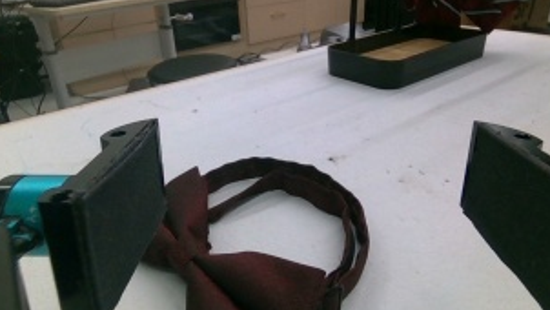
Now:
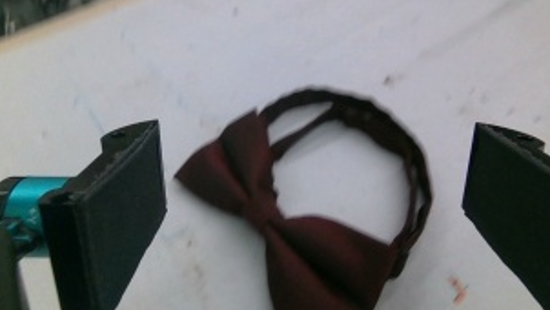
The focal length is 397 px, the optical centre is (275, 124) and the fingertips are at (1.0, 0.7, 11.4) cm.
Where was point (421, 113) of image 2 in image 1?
[362, 183]
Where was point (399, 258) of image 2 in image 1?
[331, 291]
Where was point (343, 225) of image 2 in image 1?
[272, 256]
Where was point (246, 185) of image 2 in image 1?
[176, 228]
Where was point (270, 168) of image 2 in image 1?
[206, 224]
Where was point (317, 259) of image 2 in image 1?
[240, 292]
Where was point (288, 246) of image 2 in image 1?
[210, 281]
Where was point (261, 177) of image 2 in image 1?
[193, 224]
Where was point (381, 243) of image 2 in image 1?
[312, 267]
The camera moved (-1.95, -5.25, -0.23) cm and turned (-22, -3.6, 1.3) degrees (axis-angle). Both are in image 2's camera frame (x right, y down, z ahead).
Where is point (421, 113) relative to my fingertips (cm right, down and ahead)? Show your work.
Same point in image 1: (362, 183)
Lens distortion: small
Without the rotation = (362, 183) rotated by (22, 3.6, -1.3) degrees = (390, 26)
Shift in y = 26 - 113 = -87 px
Pixels from centre = 26 - 124 = -98 px
Depth = (focal length · move down - pixels from centre · move ahead) / shift = (397 · (-5.25) - (-98) · (-0.23)) / (-87) = (-2084.25 - 22.54) / (-87) = -2106.79 / (-87) = 24.2 cm
Right of the camera = (x - centre x) · depth / focal length = (421 - 275) · 24.2 / 397 = 8.9 cm
Down from the camera = (y - centre y) · depth / focal length = (113 - 124) · 24.2 / 397 = -0.7 cm
From the fingertips = (right, down, depth) - fingertips = (8.9, -0.7, 24.2) - (1.0, 0.7, 11.4) = (7.9, -1.4, 12.8) cm
Would the fingertips close on that exact spot? no
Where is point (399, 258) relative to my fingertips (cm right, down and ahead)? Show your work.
Same point in image 1: (331, 291)
Lens distortion: small
Without the rotation = (331, 291) rotated by (22, 3.6, -1.3) degrees = (353, 129)
Shift in y = 129 - 258 = -129 px
Pixels from centre = 129 - 124 = 5 px
Depth = (focal length · move down - pixels from centre · move ahead) / shift = (397 · (-5.25) - 5 · (-0.23)) / (-129) = (-2084.25 - (-1.15)) / (-129) = -2083.1 / (-129) = 16.1 cm
Right of the camera = (x - centre x) · depth / focal length = (399 - 275) · 16.1 / 397 = 5.0 cm
Down from the camera = (y - centre y) · depth / focal length = (258 - 124) · 16.1 / 397 = 5.4 cm
From the fingertips = (right, down, depth) - fingertips = (5.0, 5.4, 16.1) - (1.0, 0.7, 11.4) = (4.0, 4.7, 4.7) cm
Would the fingertips close on that exact spot? no
